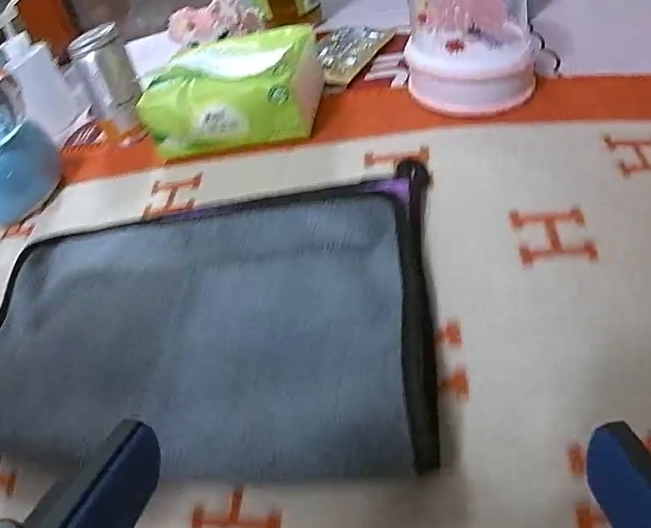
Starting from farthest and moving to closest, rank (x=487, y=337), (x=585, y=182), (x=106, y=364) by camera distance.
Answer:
(x=585, y=182) > (x=106, y=364) > (x=487, y=337)

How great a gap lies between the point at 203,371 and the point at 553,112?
12.20 inches

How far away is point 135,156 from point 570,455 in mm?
420

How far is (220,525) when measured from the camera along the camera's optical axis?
212 mm

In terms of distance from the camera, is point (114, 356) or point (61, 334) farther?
point (61, 334)

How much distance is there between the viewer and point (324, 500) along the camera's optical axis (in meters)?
0.21

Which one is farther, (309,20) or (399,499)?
(309,20)

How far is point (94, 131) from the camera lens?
1.690ft

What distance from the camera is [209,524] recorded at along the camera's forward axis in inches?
8.39

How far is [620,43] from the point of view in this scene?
0.41 m

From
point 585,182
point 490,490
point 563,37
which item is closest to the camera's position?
point 490,490

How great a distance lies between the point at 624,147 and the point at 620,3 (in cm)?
31.5

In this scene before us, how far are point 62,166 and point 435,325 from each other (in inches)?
15.32

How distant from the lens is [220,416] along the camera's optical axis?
0.746 feet

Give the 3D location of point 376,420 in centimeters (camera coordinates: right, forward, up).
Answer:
(2.0, 20.2, -6.4)

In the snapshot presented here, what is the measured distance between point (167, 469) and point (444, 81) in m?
0.32

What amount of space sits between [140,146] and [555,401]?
410 mm

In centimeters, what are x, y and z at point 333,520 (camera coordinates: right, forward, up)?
(0.2, 20.3, -11.2)

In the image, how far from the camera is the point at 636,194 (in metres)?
0.28

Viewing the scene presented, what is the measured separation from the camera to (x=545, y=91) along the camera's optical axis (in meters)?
0.38

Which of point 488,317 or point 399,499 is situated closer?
point 399,499

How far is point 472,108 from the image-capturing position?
1.193 feet

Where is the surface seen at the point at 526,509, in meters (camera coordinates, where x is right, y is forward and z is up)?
(0.083, 0.186, -0.104)
